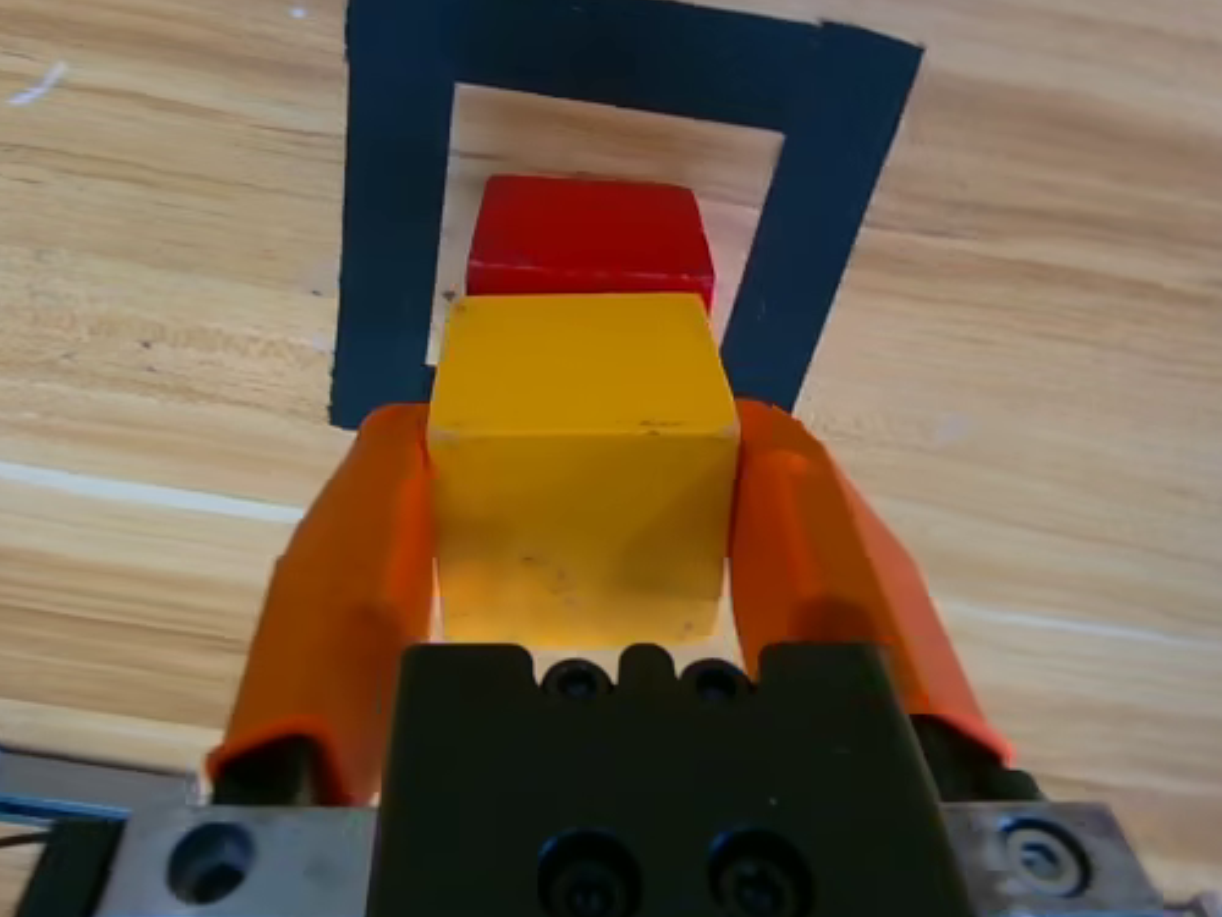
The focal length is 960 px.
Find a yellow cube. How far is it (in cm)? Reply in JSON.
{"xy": [582, 421], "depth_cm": 12.7}
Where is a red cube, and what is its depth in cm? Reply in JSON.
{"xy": [551, 233], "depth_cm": 16.6}
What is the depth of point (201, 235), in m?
0.197
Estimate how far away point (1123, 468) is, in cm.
21.6
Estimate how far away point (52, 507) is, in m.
0.239
